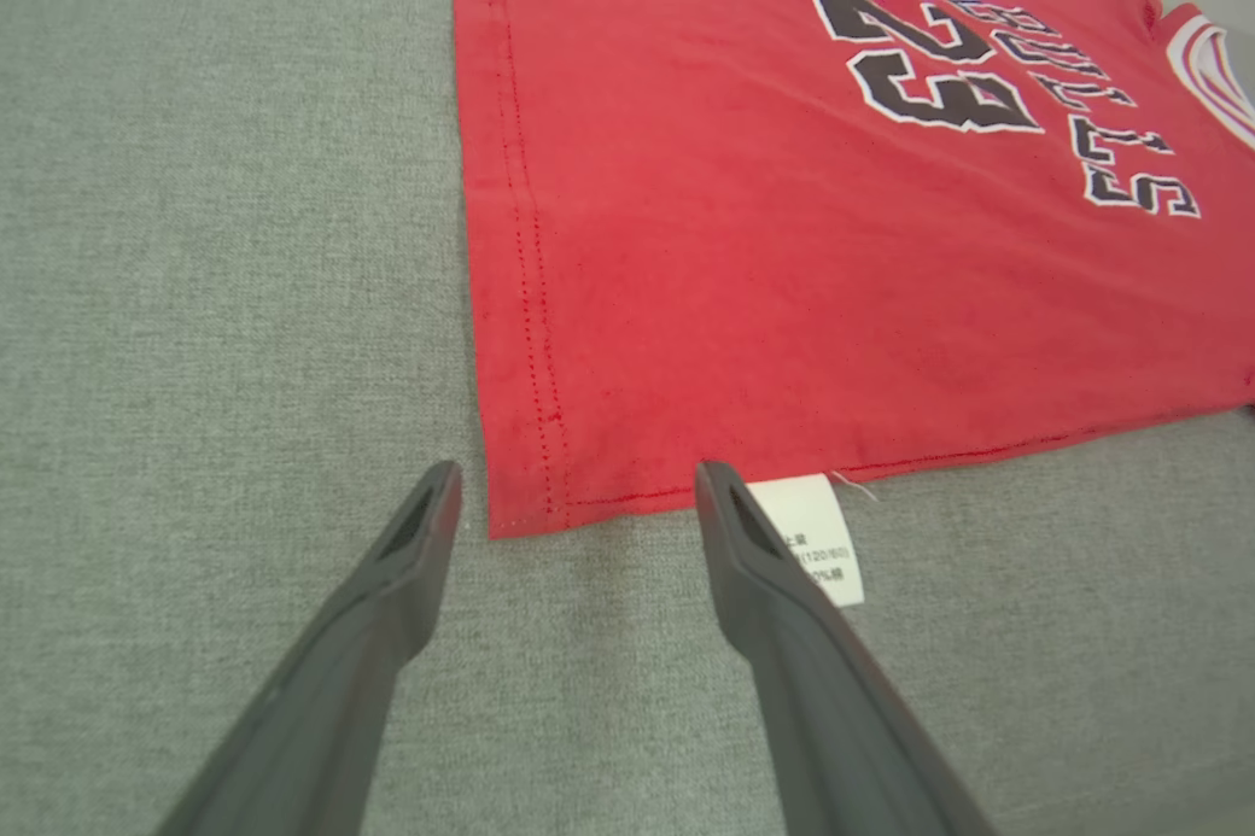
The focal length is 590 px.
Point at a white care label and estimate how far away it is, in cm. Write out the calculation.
Position in the image: (822, 549)
Opposite edges: (785, 479), (864, 594)
Size in pixels = √((864 - 785)² + (594 - 479)²) = 140 px
True size ≈ 3.3 cm
Depth = focal length × true size / size in pixels = 590 × 3.3 / 140 = 13.9 cm
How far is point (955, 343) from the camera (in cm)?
16.5
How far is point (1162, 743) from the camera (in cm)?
15.0
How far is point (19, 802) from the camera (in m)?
0.102
